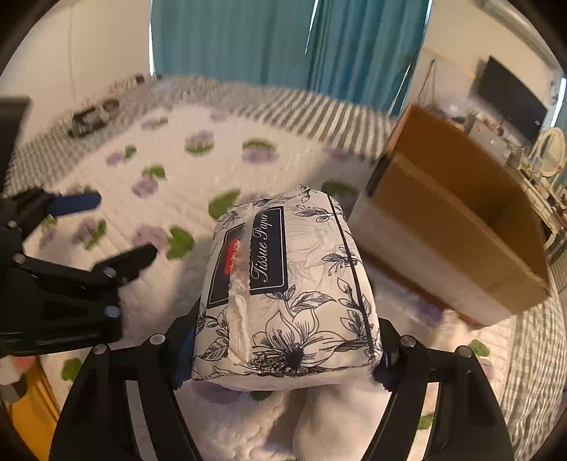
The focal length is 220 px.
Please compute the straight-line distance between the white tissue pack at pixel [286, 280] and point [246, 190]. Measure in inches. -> ~6.9 in
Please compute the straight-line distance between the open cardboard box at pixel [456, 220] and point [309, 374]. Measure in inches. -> ~5.0 in
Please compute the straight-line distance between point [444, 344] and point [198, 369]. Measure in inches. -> ~8.4 in
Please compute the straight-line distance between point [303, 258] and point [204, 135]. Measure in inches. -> ~12.4 in
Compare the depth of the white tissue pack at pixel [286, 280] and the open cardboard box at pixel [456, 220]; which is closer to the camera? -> the white tissue pack
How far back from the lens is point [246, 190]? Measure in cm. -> ~24.3 cm
